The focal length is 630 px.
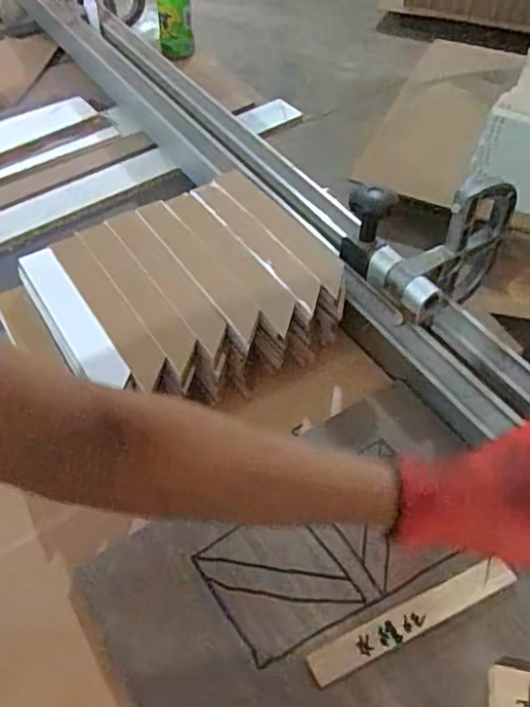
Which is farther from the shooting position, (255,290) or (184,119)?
(184,119)

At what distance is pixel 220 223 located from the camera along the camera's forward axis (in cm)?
71.3

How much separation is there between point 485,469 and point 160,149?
28.17 inches

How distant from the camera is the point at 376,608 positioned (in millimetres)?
511

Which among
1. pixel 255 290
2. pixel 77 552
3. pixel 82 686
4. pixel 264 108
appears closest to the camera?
pixel 82 686

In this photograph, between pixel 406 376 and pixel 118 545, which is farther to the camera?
pixel 406 376

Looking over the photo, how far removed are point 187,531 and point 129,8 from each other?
3.382ft

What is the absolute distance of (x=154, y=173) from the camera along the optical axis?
93.7 cm

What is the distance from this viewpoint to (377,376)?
0.659 meters

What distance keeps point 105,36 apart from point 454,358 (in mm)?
810

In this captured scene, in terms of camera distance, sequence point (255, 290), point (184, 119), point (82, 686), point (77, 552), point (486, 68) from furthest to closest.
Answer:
point (486, 68)
point (184, 119)
point (255, 290)
point (77, 552)
point (82, 686)

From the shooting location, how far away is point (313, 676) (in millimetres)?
479

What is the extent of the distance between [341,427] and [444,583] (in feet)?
0.553

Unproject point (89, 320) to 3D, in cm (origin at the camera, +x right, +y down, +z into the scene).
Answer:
(-17.3, -3.3, 61.5)

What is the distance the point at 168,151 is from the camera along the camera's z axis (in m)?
0.957

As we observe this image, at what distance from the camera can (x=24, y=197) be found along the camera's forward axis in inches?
35.67

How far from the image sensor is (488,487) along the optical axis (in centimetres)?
44.9

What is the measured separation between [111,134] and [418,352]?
0.641m

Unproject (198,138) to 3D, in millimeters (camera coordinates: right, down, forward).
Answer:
(-94, -307, 882)

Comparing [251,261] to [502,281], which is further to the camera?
[502,281]

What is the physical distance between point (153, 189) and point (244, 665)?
0.653m

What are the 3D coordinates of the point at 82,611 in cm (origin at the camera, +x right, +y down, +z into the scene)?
(-14.8, 20.9, 52.0)

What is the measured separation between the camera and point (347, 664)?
483 mm
